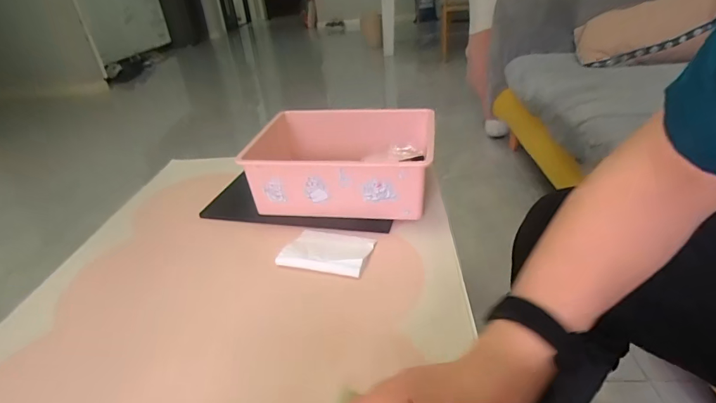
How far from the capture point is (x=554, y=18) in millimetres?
1445

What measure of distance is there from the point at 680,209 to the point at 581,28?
1236 mm

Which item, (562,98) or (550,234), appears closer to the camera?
(550,234)

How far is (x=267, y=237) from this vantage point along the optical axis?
2.099 feet

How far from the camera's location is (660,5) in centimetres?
119.9

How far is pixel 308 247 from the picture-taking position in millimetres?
593

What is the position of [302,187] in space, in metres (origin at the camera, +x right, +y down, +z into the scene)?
(-0.088, -0.022, 0.628)

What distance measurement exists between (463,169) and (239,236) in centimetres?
104.9

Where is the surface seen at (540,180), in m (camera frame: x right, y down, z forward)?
(0.686, -0.077, 1.491)

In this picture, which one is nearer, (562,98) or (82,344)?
(82,344)

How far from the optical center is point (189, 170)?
0.885m

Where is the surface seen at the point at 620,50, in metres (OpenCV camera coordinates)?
(0.800, -0.461, 1.212)

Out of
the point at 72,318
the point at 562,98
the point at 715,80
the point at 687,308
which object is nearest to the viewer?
the point at 715,80

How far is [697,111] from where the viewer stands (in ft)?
0.858

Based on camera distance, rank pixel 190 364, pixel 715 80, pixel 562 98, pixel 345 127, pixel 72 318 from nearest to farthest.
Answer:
1. pixel 715 80
2. pixel 190 364
3. pixel 72 318
4. pixel 345 127
5. pixel 562 98

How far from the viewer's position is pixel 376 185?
0.604 m

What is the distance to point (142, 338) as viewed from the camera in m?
0.488

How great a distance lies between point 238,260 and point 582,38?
123.8 centimetres

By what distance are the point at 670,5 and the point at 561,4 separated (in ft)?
1.107

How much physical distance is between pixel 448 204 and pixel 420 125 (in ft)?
1.974

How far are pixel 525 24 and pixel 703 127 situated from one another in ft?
4.436

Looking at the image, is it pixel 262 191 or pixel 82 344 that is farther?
pixel 262 191

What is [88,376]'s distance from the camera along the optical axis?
1.438 ft
